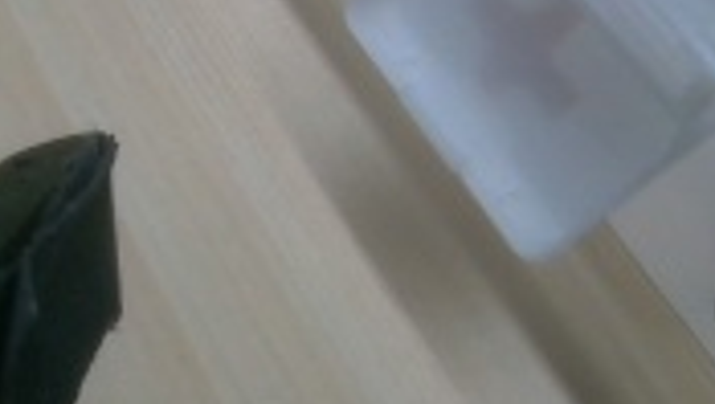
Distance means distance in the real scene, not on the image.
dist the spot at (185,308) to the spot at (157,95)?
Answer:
roughly 5.8 cm
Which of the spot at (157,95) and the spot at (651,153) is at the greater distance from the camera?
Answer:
the spot at (157,95)
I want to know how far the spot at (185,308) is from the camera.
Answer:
roughly 22.3 cm
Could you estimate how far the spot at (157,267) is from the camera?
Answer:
roughly 22.6 cm
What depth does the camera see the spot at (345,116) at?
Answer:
roughly 23.8 cm
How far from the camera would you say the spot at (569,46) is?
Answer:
roughly 15.7 cm
